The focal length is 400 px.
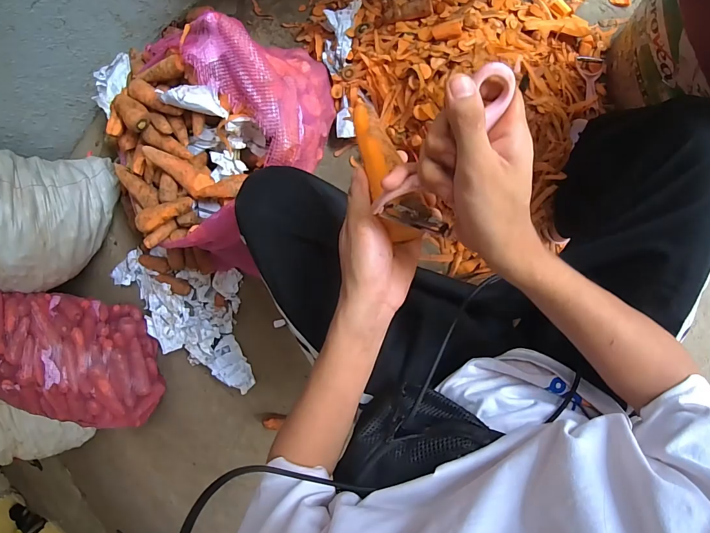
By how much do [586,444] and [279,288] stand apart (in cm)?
34.4

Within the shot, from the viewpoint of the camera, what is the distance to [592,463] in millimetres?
214

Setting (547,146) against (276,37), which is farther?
(276,37)

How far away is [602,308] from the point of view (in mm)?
247

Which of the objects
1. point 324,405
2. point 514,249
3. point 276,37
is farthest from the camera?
point 276,37

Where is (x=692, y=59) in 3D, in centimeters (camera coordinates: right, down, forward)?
(38.6, -22.8, 28.1)

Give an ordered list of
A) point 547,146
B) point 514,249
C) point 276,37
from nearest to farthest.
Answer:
1. point 514,249
2. point 547,146
3. point 276,37

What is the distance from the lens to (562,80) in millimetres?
619

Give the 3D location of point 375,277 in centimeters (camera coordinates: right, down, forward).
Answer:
(1.6, 0.9, 31.1)

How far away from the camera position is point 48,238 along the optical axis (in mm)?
765

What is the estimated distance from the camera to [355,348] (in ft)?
1.07

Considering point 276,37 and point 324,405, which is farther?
point 276,37

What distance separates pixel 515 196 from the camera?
0.22 meters

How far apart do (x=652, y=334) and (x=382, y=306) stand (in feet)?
0.73

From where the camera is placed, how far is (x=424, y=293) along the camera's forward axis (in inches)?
16.28

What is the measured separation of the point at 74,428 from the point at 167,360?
532 millimetres

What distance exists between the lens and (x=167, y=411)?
1.11 meters

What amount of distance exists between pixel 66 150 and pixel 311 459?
1311 millimetres

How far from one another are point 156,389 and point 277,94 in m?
0.85

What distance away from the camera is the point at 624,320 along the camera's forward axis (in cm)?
24.6

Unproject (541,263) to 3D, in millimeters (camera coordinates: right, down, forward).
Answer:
(121, 0, 239)

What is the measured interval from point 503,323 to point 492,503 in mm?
256
